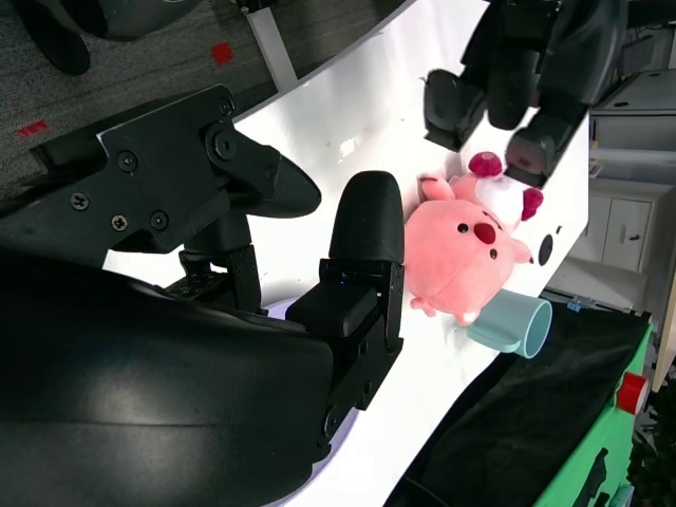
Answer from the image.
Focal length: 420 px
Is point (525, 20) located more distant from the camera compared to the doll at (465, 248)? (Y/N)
N
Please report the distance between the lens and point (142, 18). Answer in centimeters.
Its depth is about 43.7 centimeters.
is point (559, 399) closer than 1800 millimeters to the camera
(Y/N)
Y
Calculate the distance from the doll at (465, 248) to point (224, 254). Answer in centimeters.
It's about 31.1 centimeters.
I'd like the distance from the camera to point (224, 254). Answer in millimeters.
123 millimeters from the camera.
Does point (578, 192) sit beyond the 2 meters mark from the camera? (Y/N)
N
